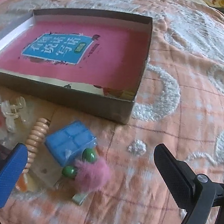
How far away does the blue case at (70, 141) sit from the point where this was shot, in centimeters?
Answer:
14.0 cm
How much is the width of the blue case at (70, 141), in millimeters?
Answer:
31 mm
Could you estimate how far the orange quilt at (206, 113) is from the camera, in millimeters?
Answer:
167 mm
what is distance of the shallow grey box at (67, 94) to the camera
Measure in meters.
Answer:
0.164 m
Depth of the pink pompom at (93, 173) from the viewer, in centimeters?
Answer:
12.1 cm
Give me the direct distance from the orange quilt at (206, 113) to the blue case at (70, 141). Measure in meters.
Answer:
0.178 m
